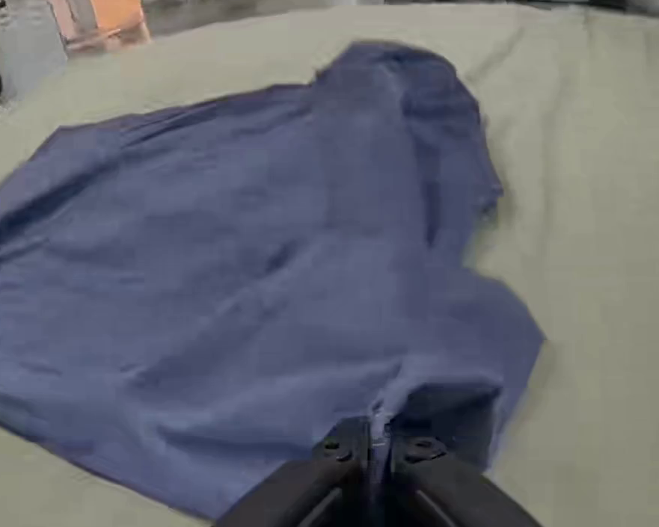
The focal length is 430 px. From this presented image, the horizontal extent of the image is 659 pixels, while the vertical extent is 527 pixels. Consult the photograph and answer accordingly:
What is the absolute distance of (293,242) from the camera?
27.1 centimetres

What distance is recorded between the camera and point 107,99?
27.23 inches

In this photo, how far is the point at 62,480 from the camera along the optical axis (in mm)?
194

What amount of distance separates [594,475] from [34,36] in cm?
336.0

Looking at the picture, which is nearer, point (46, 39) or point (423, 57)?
point (423, 57)

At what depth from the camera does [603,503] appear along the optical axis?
5.41 inches

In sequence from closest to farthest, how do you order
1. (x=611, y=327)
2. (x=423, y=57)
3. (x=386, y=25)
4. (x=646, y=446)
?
(x=646, y=446), (x=611, y=327), (x=423, y=57), (x=386, y=25)

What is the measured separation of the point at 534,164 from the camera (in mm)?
318

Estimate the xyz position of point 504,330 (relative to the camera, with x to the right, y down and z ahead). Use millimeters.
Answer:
(91, 36, 208)

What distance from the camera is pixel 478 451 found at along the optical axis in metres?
0.16

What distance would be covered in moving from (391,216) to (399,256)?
3.8cm

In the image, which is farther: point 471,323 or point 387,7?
point 387,7

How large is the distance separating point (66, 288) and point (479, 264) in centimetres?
29.7

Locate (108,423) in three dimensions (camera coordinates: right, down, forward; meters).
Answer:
(-0.120, 0.085, 0.200)

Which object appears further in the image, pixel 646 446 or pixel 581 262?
pixel 581 262

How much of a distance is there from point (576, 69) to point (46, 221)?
657mm

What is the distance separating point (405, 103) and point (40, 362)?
0.36 meters

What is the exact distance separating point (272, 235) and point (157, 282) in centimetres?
8.4

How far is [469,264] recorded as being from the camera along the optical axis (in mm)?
251

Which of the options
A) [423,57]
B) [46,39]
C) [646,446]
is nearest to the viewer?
[646,446]

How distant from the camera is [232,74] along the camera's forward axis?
634mm

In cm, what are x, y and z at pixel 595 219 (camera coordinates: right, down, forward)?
(18.7, -3.0, 25.9)

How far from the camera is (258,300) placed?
0.728ft
